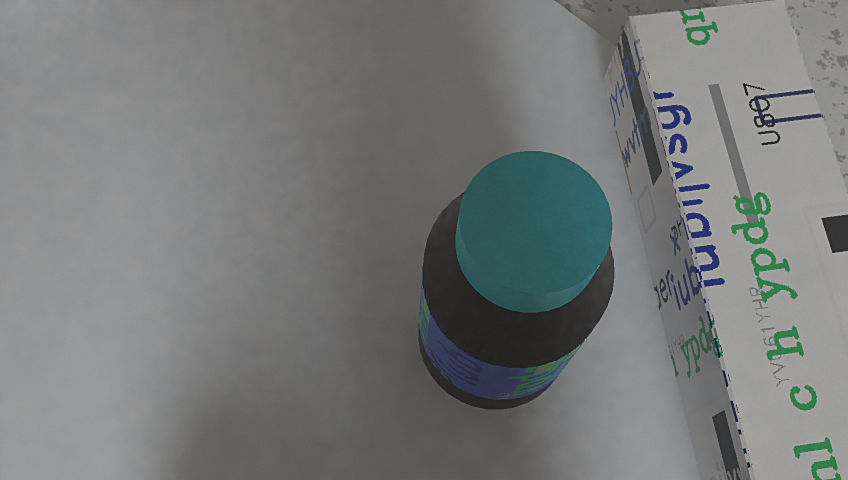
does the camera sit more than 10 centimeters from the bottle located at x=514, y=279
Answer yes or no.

yes

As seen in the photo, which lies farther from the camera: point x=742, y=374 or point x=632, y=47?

point x=632, y=47

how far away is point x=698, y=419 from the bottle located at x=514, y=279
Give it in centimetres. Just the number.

9.6

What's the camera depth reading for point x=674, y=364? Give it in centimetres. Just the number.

25.8

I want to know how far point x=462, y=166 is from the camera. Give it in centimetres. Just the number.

28.1

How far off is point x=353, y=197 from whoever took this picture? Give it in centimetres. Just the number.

27.6

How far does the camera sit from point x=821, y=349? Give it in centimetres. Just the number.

22.6

